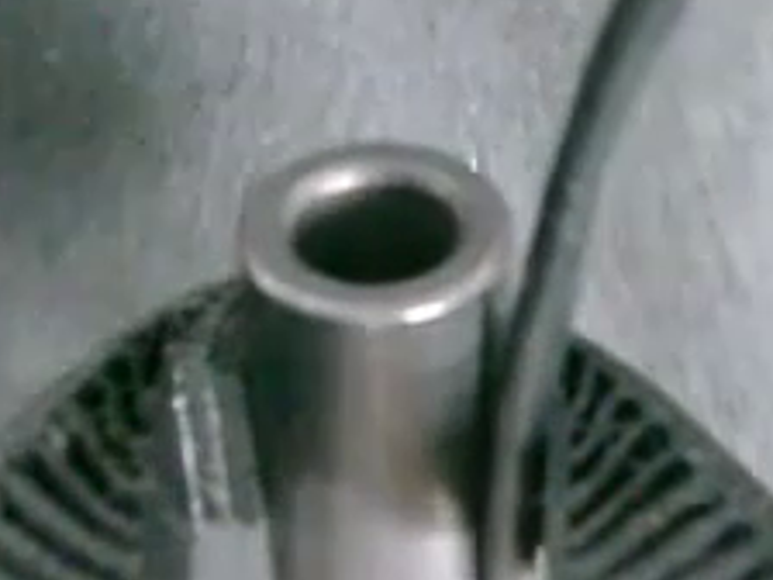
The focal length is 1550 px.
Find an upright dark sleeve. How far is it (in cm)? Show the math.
Pixel: (370, 395)
Endpoints: (246, 398), (474, 398)
Apparent size = 474 - 246 = 228 px
True size ≈ 1.7 cm
Distance from the camera = focal length · true size / apparent size = 1550 · 1.7 / 228 = 11.6 cm
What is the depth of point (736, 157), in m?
0.180
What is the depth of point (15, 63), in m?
0.174
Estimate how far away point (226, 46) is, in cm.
17.5
